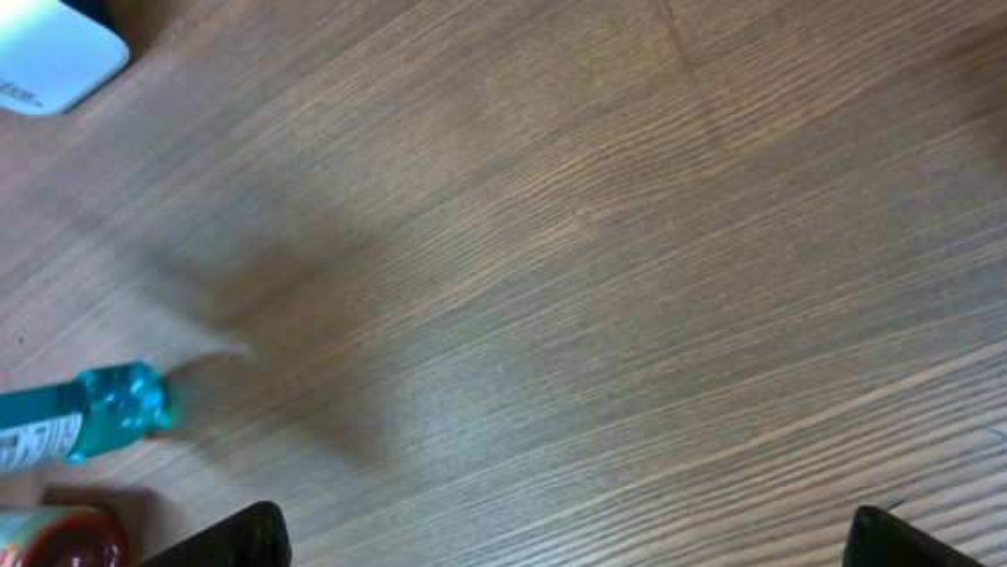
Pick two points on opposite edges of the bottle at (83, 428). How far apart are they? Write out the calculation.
Actual size ≈ 4.2 cm
Endpoints: (71, 383), (91, 457)
Size in the image = sqrt((91 - 71)^2 + (457 - 383)^2) = 77 px
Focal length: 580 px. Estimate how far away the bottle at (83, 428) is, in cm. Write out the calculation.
Depth = focal length * actual size / size in the image = 580 * 4.2 / 77 = 31.6 cm
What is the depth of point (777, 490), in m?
0.268
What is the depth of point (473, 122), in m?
0.295
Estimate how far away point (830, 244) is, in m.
0.256
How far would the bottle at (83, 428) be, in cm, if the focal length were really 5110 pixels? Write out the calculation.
Depth = focal length * actual size / size in the image = 5110 * 4.2 / 77 = 278.7 cm
